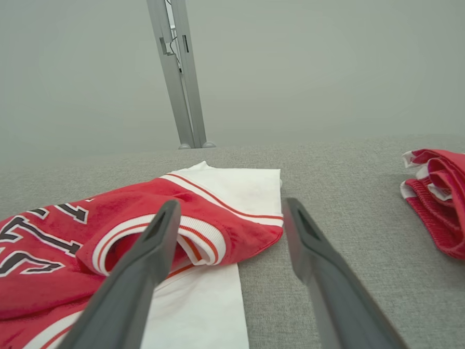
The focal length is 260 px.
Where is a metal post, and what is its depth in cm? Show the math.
Position in the image: (175, 80)
Edge pixels: (164, 76), (195, 70)
Size in pixels = sqrt((195 - 164)**2 + (76 - 70)**2) = 32 px
Actual size ~ 7.8 cm
Distance from the camera = focal length * actual size / size in pixels = 260 * 7.8 / 32 = 63.4 cm
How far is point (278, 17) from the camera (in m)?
0.529
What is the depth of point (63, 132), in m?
0.737
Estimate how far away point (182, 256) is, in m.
0.202
